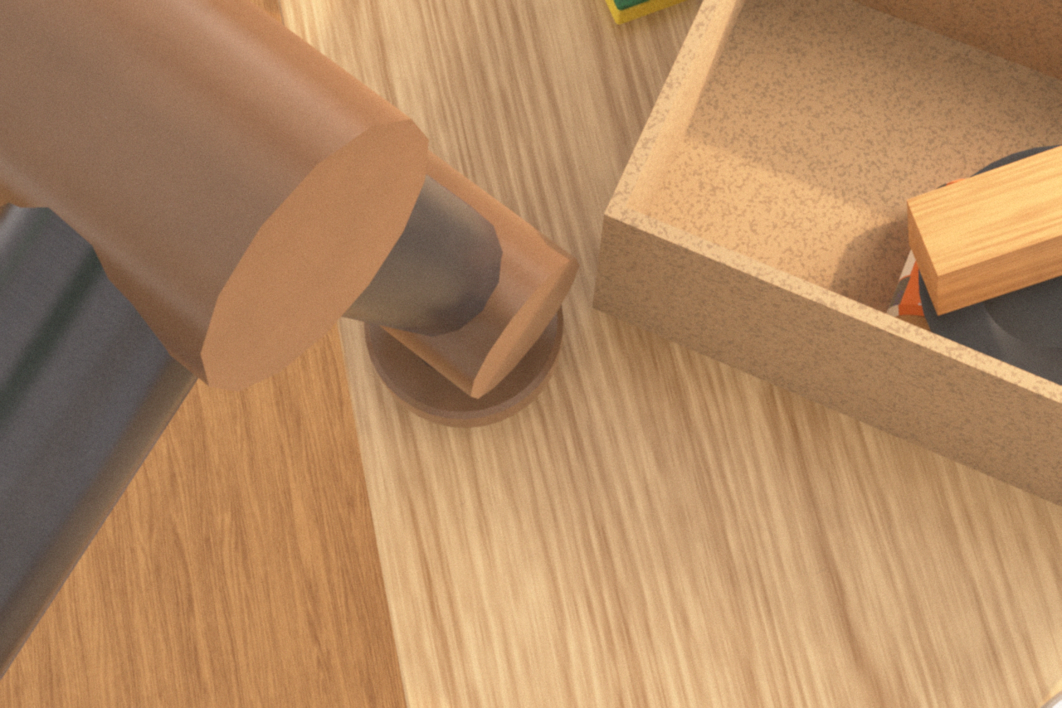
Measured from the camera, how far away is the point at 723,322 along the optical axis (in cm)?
72.6

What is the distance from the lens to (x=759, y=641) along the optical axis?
0.753 m

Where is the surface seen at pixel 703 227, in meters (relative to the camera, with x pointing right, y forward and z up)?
(0.119, 0.823, 0.087)

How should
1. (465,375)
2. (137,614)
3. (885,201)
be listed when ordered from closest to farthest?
(465,375)
(885,201)
(137,614)

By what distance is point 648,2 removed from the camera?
0.853 meters

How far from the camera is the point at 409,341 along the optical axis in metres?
0.667

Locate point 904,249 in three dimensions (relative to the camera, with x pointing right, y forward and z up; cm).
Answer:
(25.6, 81.8, 7.2)

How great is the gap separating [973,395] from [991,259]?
0.077 m

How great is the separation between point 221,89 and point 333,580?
119.1 centimetres

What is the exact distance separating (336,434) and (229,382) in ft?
3.779

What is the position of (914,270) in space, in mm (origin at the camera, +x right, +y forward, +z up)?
(246, 763, 53)

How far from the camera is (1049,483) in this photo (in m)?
0.742

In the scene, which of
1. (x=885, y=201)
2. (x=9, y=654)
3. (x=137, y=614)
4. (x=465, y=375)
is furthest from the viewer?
(x=137, y=614)

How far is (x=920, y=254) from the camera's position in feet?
2.244

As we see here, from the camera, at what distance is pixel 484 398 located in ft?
2.495

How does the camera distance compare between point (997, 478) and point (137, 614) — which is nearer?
point (997, 478)

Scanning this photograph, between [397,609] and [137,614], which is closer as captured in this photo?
[397,609]

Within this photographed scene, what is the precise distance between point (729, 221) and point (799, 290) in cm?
19.7

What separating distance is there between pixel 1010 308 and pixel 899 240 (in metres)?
0.110

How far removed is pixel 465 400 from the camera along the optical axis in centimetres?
76.0

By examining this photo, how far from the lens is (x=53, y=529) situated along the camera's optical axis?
351mm

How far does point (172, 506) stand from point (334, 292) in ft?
3.849
